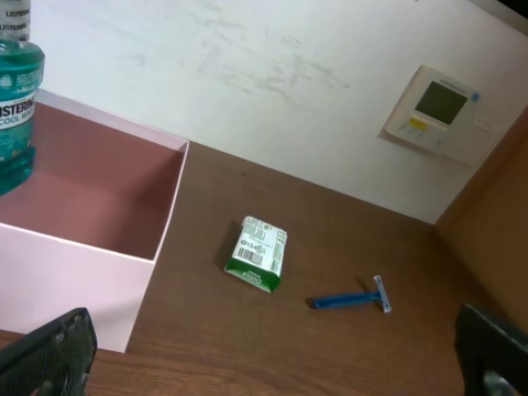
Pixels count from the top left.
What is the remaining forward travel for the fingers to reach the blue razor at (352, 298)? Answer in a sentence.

In the pointing direction, the distance still to close between the jaws and the blue razor at (352, 298) is 257 mm.

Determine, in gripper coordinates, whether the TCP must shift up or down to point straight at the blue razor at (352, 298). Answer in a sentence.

In the gripper's frame, pointing straight at the blue razor at (352, 298) requires the gripper to move down.

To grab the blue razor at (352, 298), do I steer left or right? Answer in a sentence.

With respect to the fingers, the blue razor at (352, 298) is located on the right.

